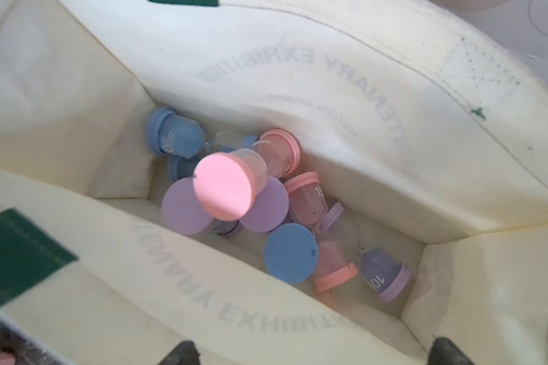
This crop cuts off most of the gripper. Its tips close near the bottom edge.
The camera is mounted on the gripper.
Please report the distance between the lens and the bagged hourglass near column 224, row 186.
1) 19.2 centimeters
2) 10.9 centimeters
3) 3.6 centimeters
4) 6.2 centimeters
1)
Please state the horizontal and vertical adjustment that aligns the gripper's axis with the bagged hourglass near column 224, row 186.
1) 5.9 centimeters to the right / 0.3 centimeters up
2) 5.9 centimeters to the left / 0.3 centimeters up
2)
